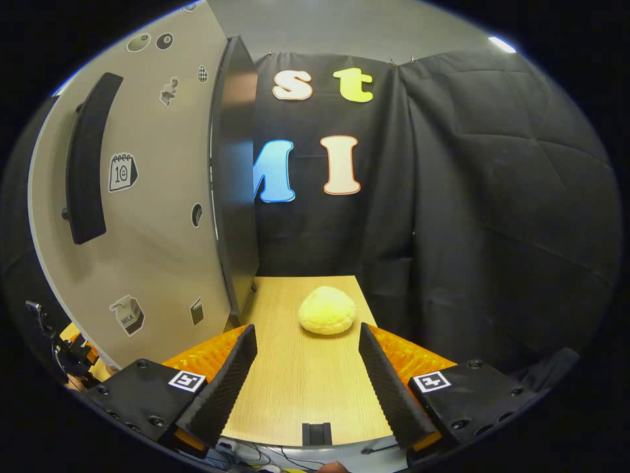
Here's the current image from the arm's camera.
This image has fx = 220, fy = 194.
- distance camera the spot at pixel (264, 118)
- 70.4 cm or so.
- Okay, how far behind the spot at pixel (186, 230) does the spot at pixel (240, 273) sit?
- by 20.8 cm
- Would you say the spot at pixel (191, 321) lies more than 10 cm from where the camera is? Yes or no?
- yes
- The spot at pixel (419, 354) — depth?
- 8.8 cm.
